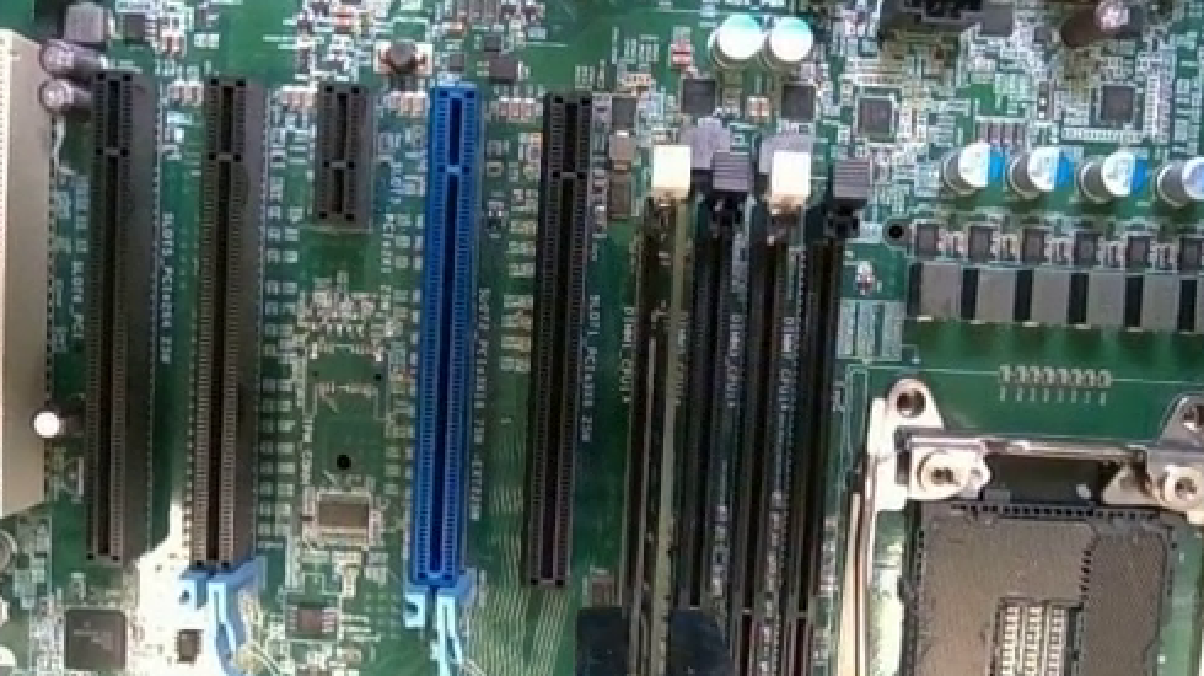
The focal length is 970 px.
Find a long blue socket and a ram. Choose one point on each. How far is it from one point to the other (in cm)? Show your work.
Long blue socket: pixel (443, 330), depth ≈ 17.5 cm
Ram: pixel (659, 478), depth ≈ 18.1 cm
Offset in the image plane ≈ 4.8 cm
Depth offset = 18.1 − 17.5 = 0.6 cm
Distance = √(offset in the image plane² + depth offset²) = √(4.8² + 0.6²) = 4.8 cm
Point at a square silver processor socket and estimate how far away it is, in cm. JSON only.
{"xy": [1052, 623], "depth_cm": 18.5}
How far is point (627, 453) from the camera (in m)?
0.182
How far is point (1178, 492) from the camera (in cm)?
18.0
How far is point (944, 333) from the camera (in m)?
0.182
